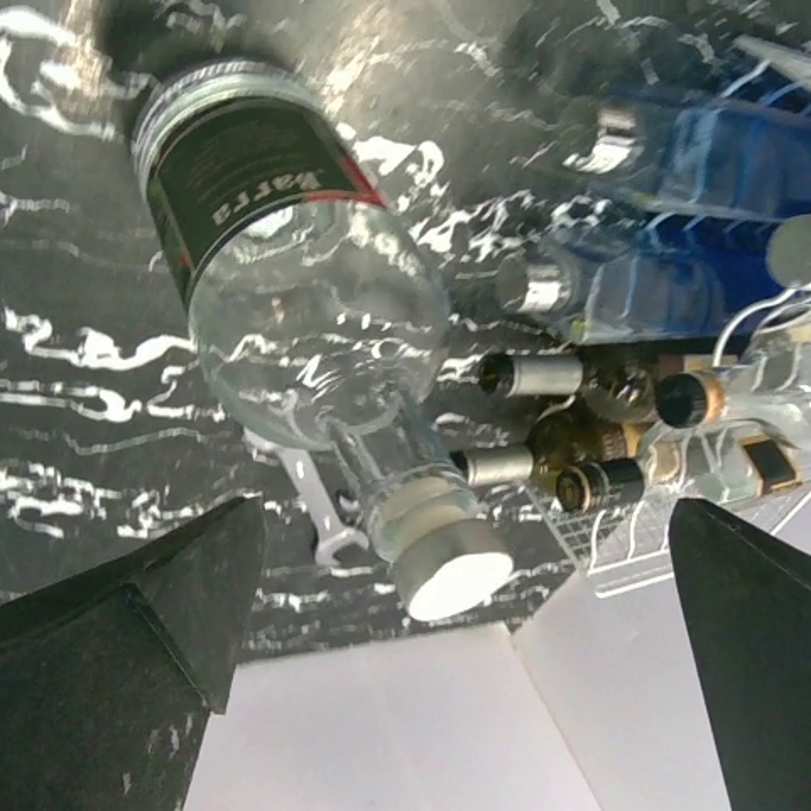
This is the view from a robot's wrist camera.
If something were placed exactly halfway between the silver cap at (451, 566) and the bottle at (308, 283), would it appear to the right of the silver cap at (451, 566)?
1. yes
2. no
2
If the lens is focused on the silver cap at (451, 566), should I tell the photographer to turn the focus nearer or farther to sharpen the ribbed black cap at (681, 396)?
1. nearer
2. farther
2
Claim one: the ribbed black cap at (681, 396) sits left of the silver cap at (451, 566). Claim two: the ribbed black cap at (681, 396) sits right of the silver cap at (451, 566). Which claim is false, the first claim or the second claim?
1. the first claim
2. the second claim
1
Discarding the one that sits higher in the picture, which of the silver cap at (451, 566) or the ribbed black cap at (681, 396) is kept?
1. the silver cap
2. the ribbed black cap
1
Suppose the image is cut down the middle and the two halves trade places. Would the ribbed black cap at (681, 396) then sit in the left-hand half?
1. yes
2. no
1
